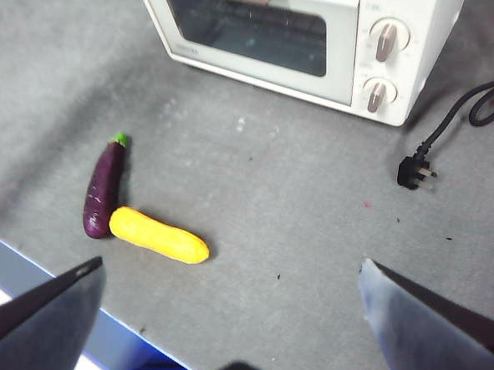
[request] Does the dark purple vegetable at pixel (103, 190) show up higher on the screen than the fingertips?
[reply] yes
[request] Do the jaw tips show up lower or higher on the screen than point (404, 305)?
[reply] higher
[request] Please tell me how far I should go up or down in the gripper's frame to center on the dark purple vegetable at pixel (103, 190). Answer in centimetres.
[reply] 9.8 centimetres down
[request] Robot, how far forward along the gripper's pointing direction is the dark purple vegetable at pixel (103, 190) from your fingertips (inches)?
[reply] 13.3 inches
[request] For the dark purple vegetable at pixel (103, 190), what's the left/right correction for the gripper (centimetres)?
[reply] 16.5 centimetres left
